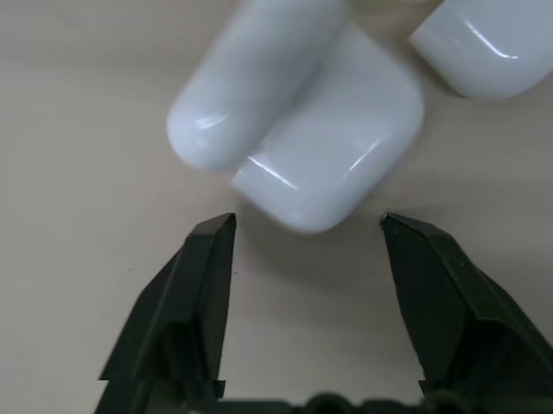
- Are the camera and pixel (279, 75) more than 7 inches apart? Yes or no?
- No.
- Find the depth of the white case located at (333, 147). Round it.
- The camera's distance to the white case located at (333, 147) comes out to 3 inches.
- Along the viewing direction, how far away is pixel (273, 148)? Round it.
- The camera is separated from pixel (273, 148) by 3 inches.
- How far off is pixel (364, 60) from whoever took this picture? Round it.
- The estimated depth of pixel (364, 60) from the camera is 3 inches.
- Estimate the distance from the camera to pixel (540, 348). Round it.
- Pixel (540, 348) has a depth from the camera of 2 inches.
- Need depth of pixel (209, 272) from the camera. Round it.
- Along the camera's viewing axis, pixel (209, 272) is 3 inches out.
